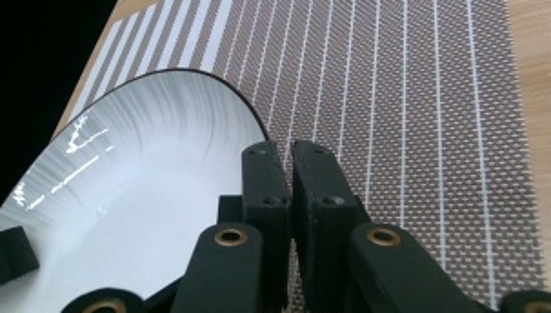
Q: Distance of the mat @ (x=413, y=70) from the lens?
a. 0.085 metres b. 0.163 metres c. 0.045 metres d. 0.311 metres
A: b
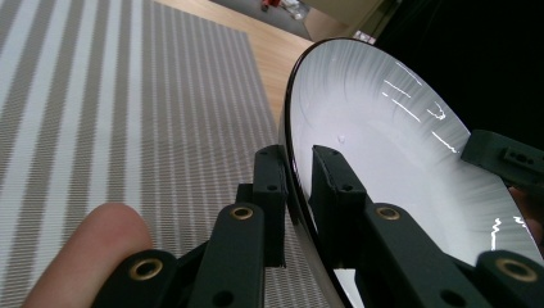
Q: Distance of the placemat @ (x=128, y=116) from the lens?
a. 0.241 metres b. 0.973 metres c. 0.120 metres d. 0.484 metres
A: a
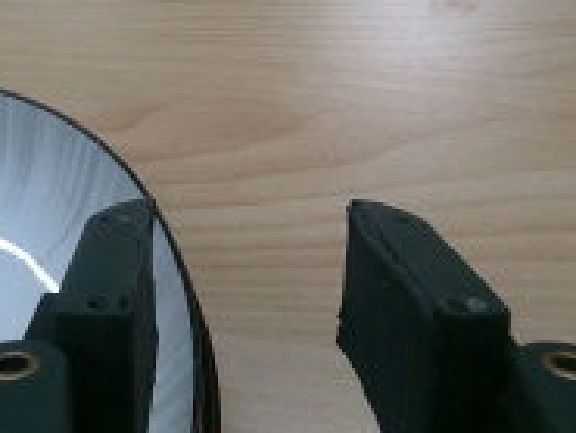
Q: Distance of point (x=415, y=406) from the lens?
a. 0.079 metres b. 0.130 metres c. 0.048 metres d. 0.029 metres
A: a
